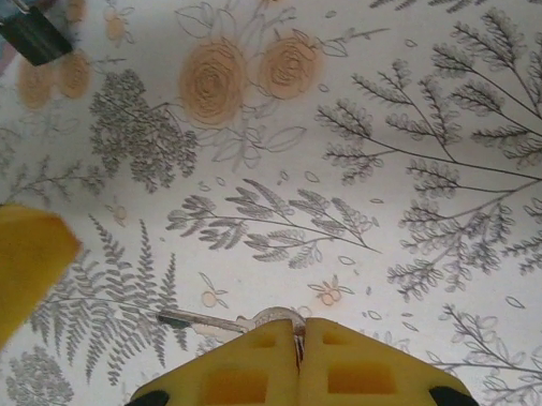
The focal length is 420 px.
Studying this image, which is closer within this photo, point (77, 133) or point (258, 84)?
point (258, 84)

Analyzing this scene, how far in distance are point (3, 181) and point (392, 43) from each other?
27.8cm

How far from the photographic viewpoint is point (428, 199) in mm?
151

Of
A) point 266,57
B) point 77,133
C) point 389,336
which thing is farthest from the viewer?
point 77,133

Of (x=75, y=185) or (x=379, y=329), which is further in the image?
(x=75, y=185)

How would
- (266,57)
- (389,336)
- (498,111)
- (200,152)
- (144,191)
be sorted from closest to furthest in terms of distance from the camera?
(498,111)
(389,336)
(266,57)
(200,152)
(144,191)

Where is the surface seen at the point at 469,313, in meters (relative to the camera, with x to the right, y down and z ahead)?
(0.070, 0.039, 0.146)

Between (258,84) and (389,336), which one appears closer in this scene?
(389,336)

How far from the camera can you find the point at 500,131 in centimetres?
13.7

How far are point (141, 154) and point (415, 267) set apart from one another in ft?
0.496

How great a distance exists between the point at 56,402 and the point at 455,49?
12.05 inches

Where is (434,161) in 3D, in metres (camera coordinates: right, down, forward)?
(0.059, -0.015, 0.149)

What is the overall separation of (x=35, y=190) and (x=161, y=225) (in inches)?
4.50

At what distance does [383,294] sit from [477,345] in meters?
0.037

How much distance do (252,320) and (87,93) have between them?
0.163m

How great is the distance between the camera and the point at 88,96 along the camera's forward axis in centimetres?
24.7

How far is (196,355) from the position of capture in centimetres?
21.5

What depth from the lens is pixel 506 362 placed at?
14.1 centimetres

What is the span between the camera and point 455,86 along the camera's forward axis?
14.3 centimetres

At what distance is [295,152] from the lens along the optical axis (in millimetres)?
178

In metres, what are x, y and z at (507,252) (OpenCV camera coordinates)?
(0.080, 0.017, 0.138)

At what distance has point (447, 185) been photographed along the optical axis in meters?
0.147

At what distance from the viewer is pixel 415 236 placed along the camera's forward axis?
15.4 centimetres
